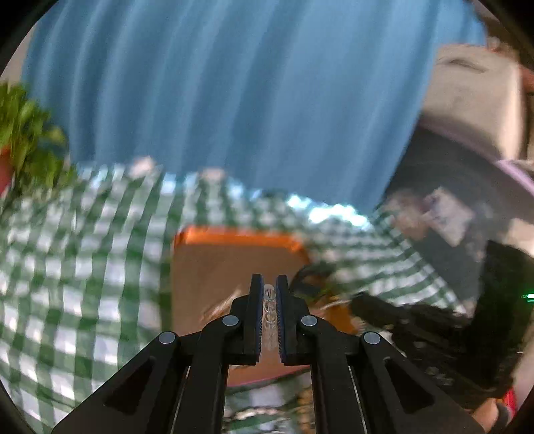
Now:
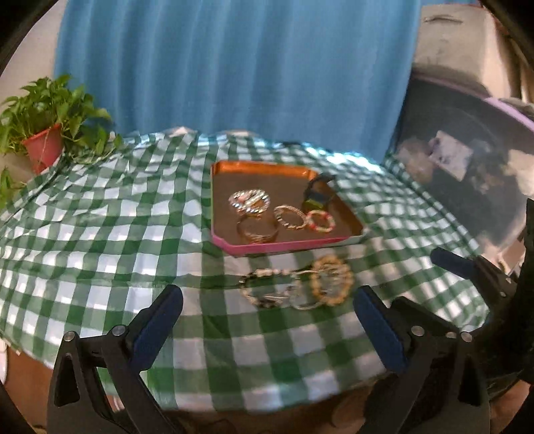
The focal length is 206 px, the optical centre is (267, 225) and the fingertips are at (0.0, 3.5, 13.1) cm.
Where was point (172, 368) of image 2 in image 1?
out of view
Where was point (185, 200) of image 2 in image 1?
[139, 300]
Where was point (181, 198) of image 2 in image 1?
[133, 295]
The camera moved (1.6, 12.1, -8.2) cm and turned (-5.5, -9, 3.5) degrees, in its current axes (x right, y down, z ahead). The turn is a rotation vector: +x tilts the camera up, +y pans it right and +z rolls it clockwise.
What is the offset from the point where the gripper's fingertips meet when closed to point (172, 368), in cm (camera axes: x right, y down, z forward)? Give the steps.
Same point in image 1: out of view, so can't triangulate
Depth by eye ≈ 13.9 cm
Right of the camera ≈ -8.7 cm
Down from the camera ≈ 13.1 cm
From the fingertips = (right, down, depth) - fingertips = (-8.7, 13.1, 13.9) - (0.0, 3.5, 13.1) = (-8.7, 9.6, 0.8) cm
Between the fingers? no
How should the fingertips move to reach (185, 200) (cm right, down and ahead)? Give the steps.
Same point in image 1: (139, 300)
Lens distortion: too large to triangulate
Depth by eye ≈ 31.5 cm
Right of the camera ≈ -13.4 cm
Down from the camera ≈ -4.1 cm
From the fingertips = (right, down, depth) - fingertips = (-13.4, -4.1, 31.5) - (0.0, 3.5, 13.1) = (-13.4, -7.6, 18.4) cm
Between the fingers? no
